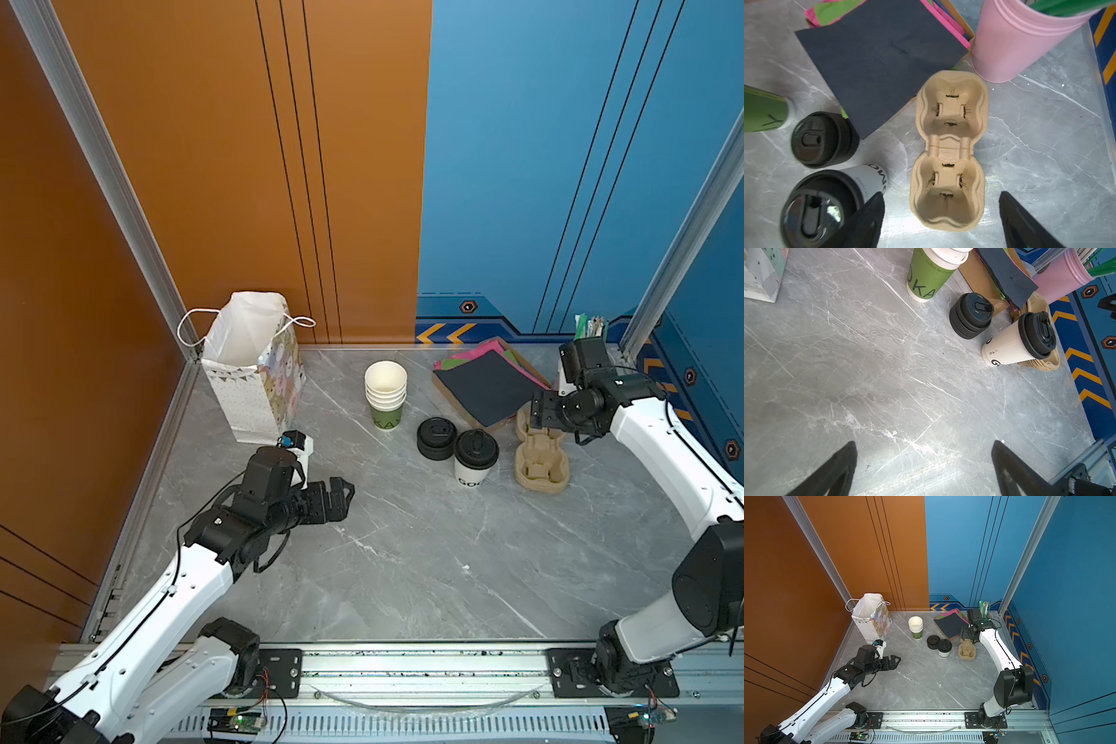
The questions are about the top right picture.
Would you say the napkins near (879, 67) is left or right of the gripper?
left
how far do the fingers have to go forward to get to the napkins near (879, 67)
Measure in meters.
0.175 m
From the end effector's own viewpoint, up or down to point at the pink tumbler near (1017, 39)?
up
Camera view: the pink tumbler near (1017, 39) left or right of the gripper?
right
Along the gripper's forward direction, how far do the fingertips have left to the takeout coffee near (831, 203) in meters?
0.033 m
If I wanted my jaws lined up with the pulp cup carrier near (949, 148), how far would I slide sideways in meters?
0.013 m to the right
